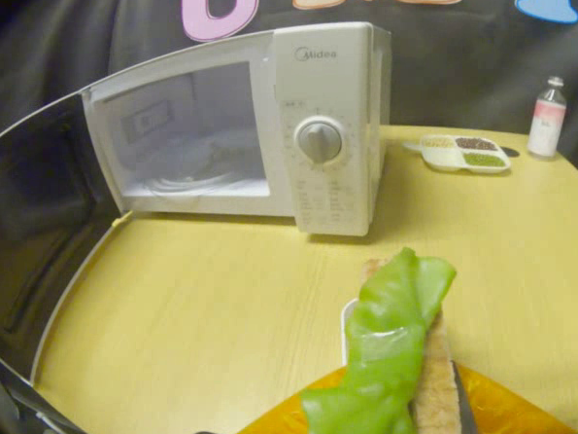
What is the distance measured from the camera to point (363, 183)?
0.301m

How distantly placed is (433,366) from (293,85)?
10.01 inches

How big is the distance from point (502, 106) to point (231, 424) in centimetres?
76.8

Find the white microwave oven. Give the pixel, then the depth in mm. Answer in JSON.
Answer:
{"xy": [323, 126], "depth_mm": 264}

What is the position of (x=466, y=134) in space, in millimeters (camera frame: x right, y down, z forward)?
(357, -207, 556)

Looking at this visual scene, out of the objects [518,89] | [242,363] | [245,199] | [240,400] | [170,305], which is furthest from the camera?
[518,89]

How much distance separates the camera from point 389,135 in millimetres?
600

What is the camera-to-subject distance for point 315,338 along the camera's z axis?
250 millimetres

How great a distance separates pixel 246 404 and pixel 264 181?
11.72 inches

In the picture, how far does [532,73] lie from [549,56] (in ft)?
0.216

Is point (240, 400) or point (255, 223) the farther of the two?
point (255, 223)

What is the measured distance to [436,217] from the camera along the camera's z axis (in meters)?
0.352

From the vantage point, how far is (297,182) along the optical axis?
0.316 metres

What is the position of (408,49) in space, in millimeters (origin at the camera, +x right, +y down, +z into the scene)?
(211, -411, 538)

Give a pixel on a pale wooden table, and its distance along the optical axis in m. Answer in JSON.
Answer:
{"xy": [556, 292], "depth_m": 0.211}

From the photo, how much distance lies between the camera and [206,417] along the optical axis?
0.670 ft

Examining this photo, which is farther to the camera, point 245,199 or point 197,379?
point 245,199

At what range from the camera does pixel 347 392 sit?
7.7cm

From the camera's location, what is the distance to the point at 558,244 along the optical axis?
0.856ft
